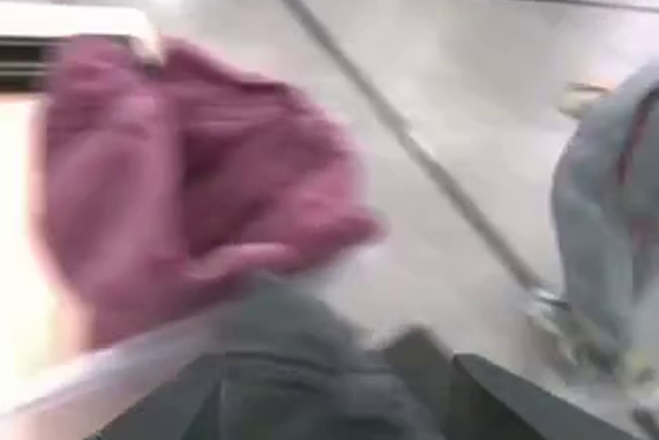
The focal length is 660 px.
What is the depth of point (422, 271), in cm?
203.3
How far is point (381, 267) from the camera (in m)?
2.00
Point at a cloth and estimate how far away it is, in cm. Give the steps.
Position in the image: (200, 166)
Endpoints: (42, 210), (317, 108)
Span in the image = sqrt((317 - 42)^2 + (210 - 108)^2) = 293 px
Actual span: about 15.8 cm
Depth = focal length * actual span / span in the image = 660 * 15.8 / 293 = 35.6 cm
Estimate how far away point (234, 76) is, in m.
0.39
